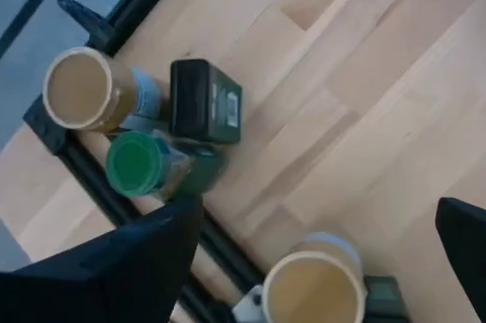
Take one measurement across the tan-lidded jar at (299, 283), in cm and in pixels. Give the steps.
True size ~ 6.0 cm
Opposite edges: (264, 283), (364, 283)
Apparent size = 364 - 264 = 100 px
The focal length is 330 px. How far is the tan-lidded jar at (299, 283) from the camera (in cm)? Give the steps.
Distance from the camera = focal length * true size / apparent size = 330 * 6.0 / 100 = 19.8 cm
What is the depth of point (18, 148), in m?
0.383
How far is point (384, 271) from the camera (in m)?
0.290
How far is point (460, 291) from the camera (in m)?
0.276
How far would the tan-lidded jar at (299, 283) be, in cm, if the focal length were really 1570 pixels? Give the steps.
Distance from the camera = focal length * true size / apparent size = 1570 * 6.0 / 100 = 94.2 cm
